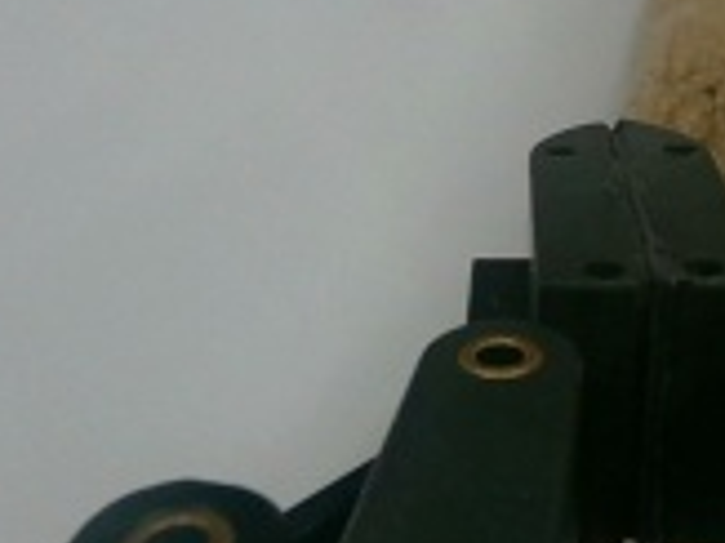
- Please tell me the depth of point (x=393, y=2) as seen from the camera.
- About 27 centimetres
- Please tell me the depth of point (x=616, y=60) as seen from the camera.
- About 24 centimetres
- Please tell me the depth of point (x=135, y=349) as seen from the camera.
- About 20 centimetres
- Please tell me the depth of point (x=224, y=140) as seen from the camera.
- About 24 centimetres
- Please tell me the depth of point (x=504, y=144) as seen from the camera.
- About 23 centimetres
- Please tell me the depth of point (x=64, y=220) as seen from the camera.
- About 22 centimetres
